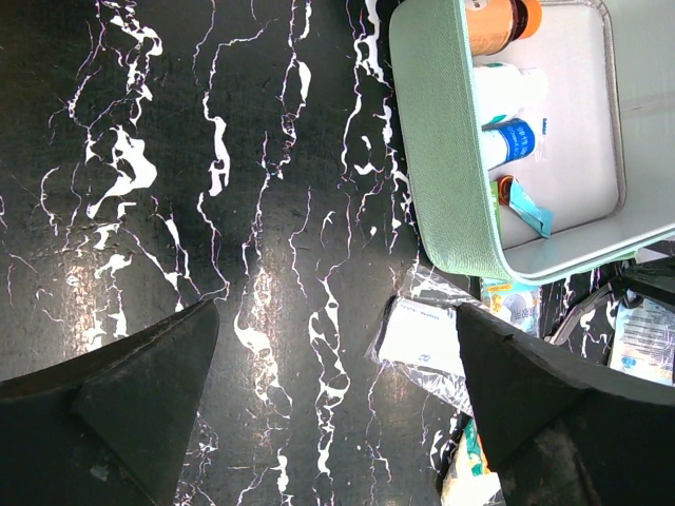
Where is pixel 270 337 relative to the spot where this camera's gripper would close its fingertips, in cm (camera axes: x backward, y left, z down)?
(-14.8, 4.8, 3.9)

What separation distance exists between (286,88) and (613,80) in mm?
327

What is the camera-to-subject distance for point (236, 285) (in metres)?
0.28

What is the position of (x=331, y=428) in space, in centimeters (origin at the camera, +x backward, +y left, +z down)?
(-32.2, 0.6, 13.5)

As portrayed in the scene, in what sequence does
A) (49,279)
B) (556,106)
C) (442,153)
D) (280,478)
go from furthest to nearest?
(556,106)
(280,478)
(442,153)
(49,279)

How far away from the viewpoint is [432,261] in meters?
0.34

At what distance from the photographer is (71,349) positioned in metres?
0.25

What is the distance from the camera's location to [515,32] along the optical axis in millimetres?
305

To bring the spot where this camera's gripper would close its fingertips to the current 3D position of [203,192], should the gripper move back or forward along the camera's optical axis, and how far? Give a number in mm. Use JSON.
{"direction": "forward", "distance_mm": 123}

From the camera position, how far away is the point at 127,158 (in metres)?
0.25

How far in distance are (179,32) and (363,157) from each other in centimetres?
14.8

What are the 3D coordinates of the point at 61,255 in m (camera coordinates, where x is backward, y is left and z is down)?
(-0.244, 0.166, -0.001)

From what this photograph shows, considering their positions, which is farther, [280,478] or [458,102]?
[280,478]

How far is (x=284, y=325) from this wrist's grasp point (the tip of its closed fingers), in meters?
0.16

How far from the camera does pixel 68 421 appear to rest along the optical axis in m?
0.07

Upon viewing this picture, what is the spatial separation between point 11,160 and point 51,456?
23.4cm

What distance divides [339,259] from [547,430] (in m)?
0.24

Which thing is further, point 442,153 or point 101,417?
point 442,153

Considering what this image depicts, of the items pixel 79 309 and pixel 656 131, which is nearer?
pixel 79 309

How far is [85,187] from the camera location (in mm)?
246

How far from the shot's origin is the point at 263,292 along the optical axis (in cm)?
29.3

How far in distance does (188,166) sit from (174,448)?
7.83 inches

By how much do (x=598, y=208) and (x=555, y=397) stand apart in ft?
1.31

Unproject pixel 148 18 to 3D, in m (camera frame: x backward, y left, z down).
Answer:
(-0.252, 0.118, -0.148)

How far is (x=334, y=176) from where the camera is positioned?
0.31 meters

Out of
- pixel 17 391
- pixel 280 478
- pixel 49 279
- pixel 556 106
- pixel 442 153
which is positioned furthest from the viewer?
pixel 556 106

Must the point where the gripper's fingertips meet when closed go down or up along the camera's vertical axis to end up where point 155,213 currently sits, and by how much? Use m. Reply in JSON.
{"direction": "up", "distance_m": 0.047}
